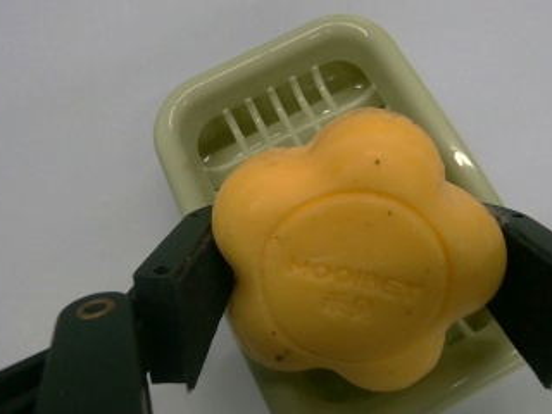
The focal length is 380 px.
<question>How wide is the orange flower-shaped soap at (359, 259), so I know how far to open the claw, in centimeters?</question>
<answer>5.2 centimeters</answer>
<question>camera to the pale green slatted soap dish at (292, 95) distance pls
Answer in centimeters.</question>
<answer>13.7 centimeters</answer>
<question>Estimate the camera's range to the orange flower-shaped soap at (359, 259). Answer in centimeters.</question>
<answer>6.8 centimeters</answer>
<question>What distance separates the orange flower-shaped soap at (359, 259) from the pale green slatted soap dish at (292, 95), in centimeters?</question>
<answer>8.7 centimeters</answer>
